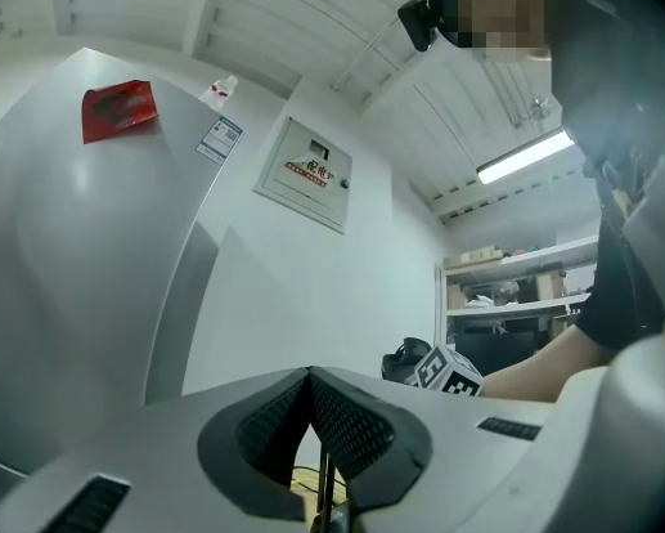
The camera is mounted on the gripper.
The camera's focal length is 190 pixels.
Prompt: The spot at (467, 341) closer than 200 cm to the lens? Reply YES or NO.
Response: YES.

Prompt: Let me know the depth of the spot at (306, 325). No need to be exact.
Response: Roughly 75 cm.

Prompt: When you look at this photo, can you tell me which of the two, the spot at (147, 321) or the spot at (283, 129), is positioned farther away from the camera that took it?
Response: The spot at (283, 129).

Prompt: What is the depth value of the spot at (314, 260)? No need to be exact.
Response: Roughly 83 cm.

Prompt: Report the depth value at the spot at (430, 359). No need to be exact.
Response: Roughly 27 cm.

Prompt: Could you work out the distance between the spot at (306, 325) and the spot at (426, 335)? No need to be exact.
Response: Roughly 143 cm.

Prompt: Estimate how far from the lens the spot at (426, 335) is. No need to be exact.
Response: Roughly 170 cm.

